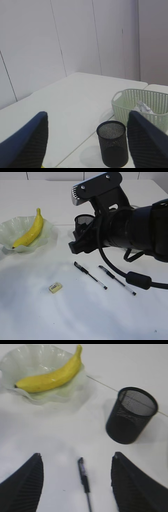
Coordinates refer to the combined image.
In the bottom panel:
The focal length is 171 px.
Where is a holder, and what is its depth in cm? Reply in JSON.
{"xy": [132, 415], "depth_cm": 32.7}
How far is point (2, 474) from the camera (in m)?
0.322
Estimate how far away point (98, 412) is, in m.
0.452
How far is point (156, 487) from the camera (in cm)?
7.6
